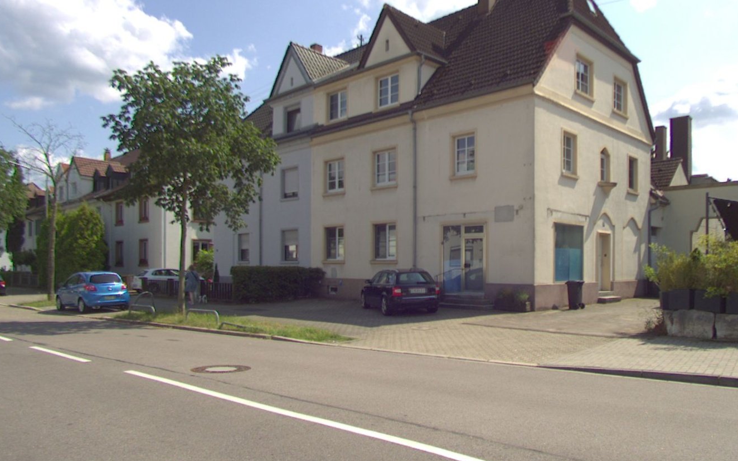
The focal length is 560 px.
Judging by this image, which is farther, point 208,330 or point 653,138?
point 653,138

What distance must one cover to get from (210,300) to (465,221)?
43.6ft

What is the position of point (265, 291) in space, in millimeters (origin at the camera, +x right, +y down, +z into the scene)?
(-4390, 2539, 24071)

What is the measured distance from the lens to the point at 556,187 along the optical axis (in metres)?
18.7

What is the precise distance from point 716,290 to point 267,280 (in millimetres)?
17174

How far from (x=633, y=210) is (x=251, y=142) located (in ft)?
52.7

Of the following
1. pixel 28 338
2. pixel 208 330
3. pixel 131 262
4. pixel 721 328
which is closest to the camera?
pixel 721 328

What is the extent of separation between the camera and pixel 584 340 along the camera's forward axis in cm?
1156

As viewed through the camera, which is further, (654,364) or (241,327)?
(241,327)

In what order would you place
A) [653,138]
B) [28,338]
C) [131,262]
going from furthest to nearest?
1. [131,262]
2. [653,138]
3. [28,338]

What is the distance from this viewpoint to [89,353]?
10.6 m

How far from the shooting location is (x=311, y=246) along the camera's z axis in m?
26.3

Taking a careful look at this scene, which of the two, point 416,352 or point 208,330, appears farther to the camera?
point 208,330

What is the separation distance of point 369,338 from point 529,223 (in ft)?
25.2

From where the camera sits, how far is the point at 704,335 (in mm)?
10722

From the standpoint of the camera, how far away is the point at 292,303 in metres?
24.2

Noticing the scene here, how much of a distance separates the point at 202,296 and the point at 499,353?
1814cm

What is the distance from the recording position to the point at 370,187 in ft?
76.9

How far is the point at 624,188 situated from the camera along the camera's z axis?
2269 centimetres

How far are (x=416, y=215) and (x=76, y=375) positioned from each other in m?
14.9

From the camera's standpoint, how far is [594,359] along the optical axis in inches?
361

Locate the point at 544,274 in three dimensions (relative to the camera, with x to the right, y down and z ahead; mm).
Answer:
(5854, 1418, 17974)

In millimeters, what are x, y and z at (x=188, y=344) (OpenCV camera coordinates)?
(-3788, 2360, 12029)
